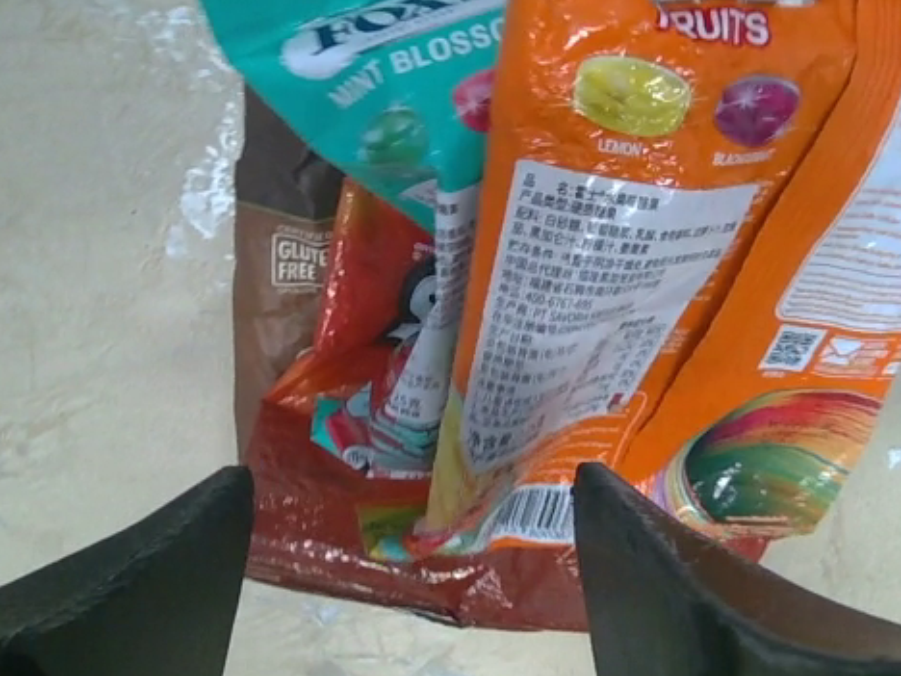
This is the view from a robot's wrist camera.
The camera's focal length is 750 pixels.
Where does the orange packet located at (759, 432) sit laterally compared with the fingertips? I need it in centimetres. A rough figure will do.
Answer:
right by 8 cm
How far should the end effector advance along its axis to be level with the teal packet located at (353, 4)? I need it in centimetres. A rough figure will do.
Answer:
4 cm
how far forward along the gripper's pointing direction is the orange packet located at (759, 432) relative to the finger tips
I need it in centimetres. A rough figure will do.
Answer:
2 cm
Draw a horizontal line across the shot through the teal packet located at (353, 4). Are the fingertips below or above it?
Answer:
below
